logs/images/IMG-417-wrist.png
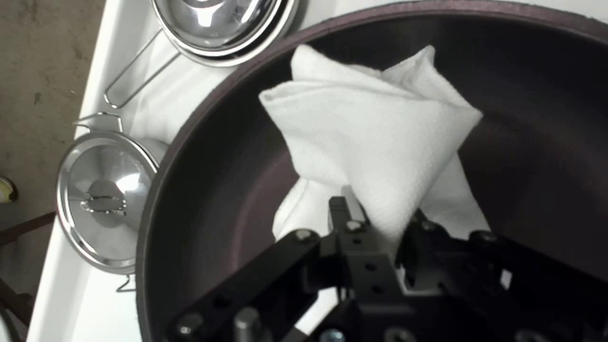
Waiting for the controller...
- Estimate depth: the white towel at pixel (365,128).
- 145 mm.
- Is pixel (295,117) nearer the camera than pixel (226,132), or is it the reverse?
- Pixel (295,117).
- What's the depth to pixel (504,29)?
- 148 mm.
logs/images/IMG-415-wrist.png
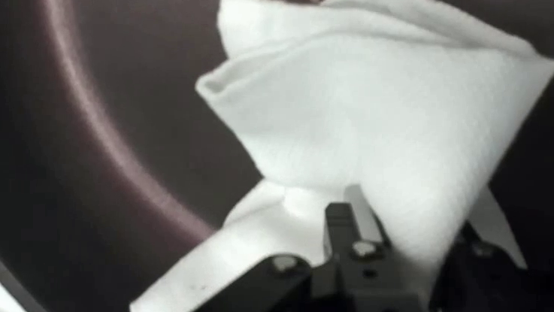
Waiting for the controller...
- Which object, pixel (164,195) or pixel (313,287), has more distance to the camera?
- Pixel (164,195).
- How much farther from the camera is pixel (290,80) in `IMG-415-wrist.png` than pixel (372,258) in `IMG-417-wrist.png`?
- 58 mm.
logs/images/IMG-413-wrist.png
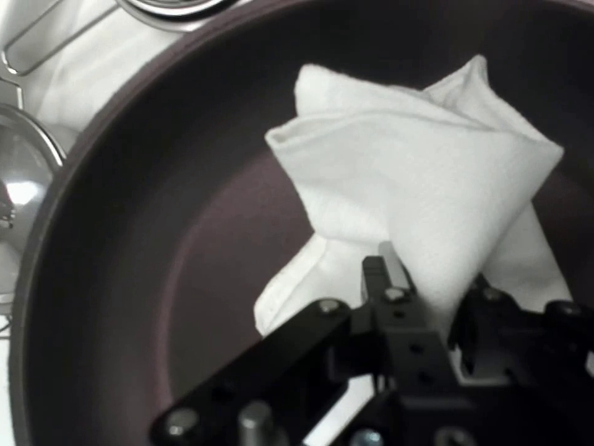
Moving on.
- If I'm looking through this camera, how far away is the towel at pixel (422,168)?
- 138 mm.
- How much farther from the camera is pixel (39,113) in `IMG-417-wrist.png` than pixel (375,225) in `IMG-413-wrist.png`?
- 1299 mm.
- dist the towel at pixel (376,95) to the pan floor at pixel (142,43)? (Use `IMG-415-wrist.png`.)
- 110 mm.
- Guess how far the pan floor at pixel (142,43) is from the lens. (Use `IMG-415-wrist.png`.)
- 218 mm.
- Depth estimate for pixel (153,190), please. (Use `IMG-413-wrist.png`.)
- 221 mm.
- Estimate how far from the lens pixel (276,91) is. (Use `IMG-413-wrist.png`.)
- 203 mm.
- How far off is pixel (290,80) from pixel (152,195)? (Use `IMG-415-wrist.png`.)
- 94 mm.
